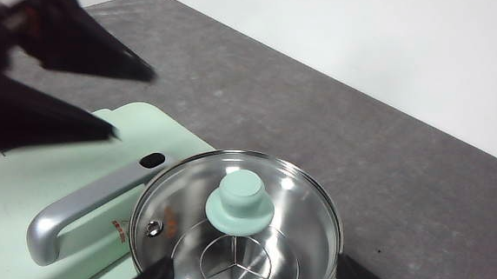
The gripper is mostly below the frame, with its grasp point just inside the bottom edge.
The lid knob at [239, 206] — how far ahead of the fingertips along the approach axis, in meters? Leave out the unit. 0.131
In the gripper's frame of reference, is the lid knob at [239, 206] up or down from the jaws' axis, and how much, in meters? 0.042 down
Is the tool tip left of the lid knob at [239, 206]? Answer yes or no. no
